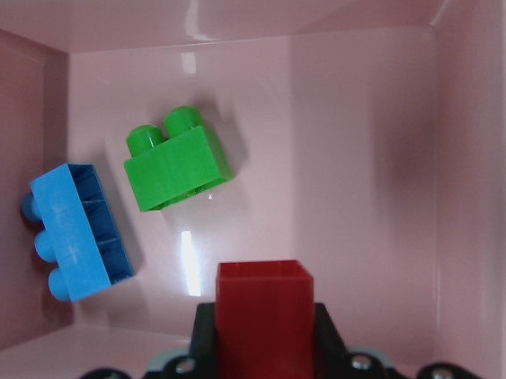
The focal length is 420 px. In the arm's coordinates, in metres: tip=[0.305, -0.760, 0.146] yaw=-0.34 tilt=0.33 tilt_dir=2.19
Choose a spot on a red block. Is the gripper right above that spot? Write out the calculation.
Red block: pixel (265, 298)
Going straight down, the gripper lands at: (301, 272)
Gap right in the image ≈ 0.008 m (measured in the arm's xy plane; from this camera angle, the point appears left of the landing spot)
Gap up in the image ≈ 0.017 m (measured in the arm's xy plane; from this camera angle, the point appears below the landing spot)
Image right, in the arm's axes = (cos(yaw), sin(yaw)) = (cos(-0.34), sin(-0.34)) = (0.943, -0.333)
Image up, in the arm's axes = (-sin(yaw), cos(yaw)) = (0.333, 0.943)
Move = gap right × image right + gap up × image up = 0.008 × (0.943, -0.333) + 0.017 × (0.333, 0.943) = (0.013, 0.013) m
New position = tip + move = (0.305, -0.760) + (0.013, 0.013) = (0.318, -0.747) m
Distance to move = √(0.013² + 0.013²) = 0.018 m
Lined up (within 0.02 m)? 0.018 < 0.02, so yes
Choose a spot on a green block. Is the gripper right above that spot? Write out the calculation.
Green block: pixel (179, 166)
Going straight down, the gripper lands at: (301, 272)
Gap right in the image ≈ -0.074 m
Gap up in the image ≈ 0.075 m
Image right, in the arm's axes = (cos(yaw), sin(yaw)) = (cos(-0.34), sin(-0.34)) = (0.943, -0.333)
Image up, in the arm's axes = (-sin(yaw), cos(yaw)) = (0.333, 0.943)
Move = gap right × image right + gap up × image up = -0.074 × (0.943, -0.333) + 0.075 × (0.333, 0.943) = (-0.045, 0.095) m
New position = tip + move = (0.305, -0.760) + (-0.045, 0.095) = (0.260, -0.665) m
Distance to move = √((-0.045)² + 0.095²) = 0.105 m
Lined up (within 0.02 m)? 0.105 ≥ 0.02, so no
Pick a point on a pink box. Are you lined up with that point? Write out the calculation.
Pink box: pixel (350, 83)
Going straight down, the gripper lands at: (301, 272)
Gap right in the image ≈ 0.039 m
Gap up in the image ≈ 0.128 m
Image right, in the arm's axes = (cos(yaw), sin(yaw)) = (cos(-0.34), sin(-0.34)) = (0.943, -0.333)
Image up, in the arm's axes = (-sin(yaw), cos(yaw)) = (0.333, 0.943)
Move = gap right × image right + gap up × image up = 0.039 × (0.943, -0.333) + 0.128 × (0.333, 0.943) = (0.079, 0.108) m
New position = tip + move = (0.305, -0.760) + (0.079, 0.108) = (0.384, -0.652) m
Distance to move = √(0.079² + 0.108²) = 0.134 m
Lined up (within 0.02 m)? 0.134 ≥ 0.02, so no
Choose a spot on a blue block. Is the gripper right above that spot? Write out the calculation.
Blue block: pixel (79, 238)
Going straight down, the gripper lands at: (301, 272)
Gap right in the image ≈ -0.154 m
Gap up in the image ≈ 0.027 m
Image right, in the arm's axes = (cos(yaw), sin(yaw)) = (cos(-0.34), sin(-0.34)) = (0.943, -0.333)
Image up, in the arm's axes = (-sin(yaw), cos(yaw)) = (0.333, 0.943)
Move = gap right × image right + gap up × image up = -0.154 × (0.943, -0.333) + 0.027 × (0.333, 0.943) = (-0.136, 0.077) m
New position = tip + move = (0.305, -0.760) + (-0.136, 0.077) = (0.169, -0.683) m
Distance to move = √((-0.136)² + 0.077²) = 0.156 m
Lined up (within 0.02 m)? 0.156 ≥ 0.02, so no
